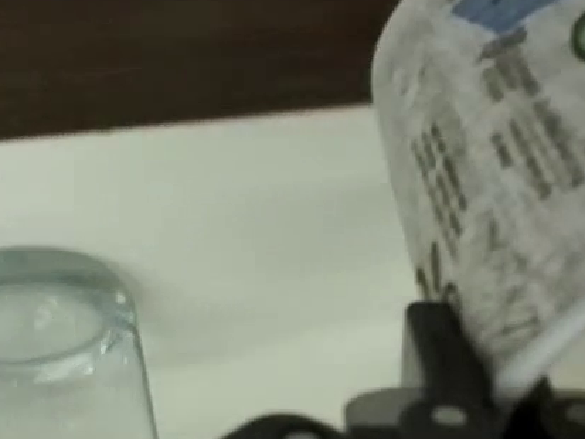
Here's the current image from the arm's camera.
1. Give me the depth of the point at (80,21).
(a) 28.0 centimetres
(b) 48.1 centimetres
a
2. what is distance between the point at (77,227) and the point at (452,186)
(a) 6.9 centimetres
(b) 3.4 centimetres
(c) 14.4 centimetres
c
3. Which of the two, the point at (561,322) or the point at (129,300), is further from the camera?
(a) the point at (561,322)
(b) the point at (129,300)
b
